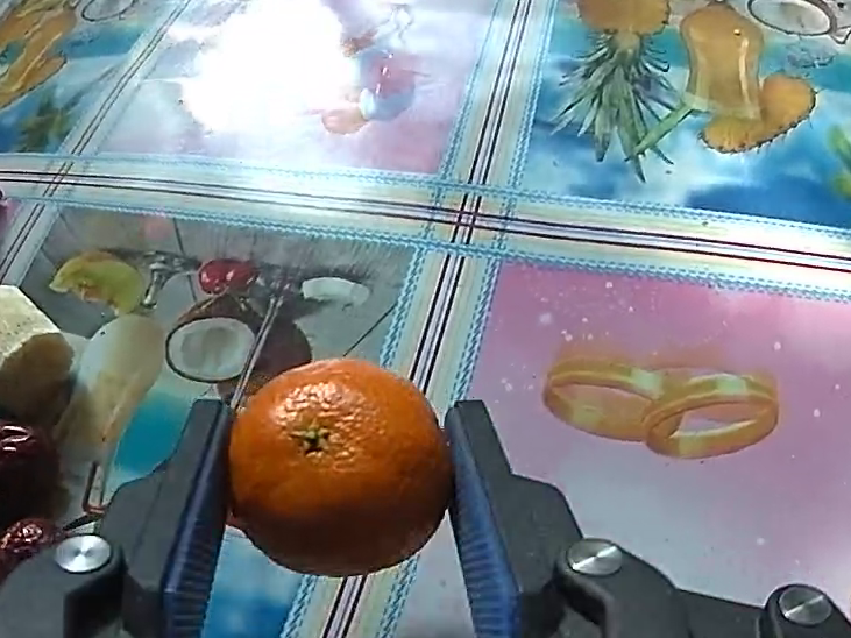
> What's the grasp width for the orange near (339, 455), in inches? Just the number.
1.3
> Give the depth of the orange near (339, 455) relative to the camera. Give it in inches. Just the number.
3.9
